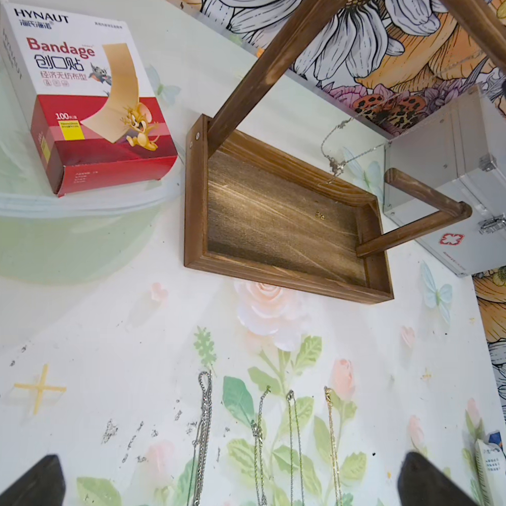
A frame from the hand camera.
<question>Give me the side offset to the jewelry display stand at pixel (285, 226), measured from the fingertips. In centimeters, please. Digits only. Positive means right.</question>
<answer>+6.3</answer>
<question>How far does the hand need to go straight ahead to be even with the jewelry display stand, in centimeters? Digits only.</question>
<answer>35.7</answer>
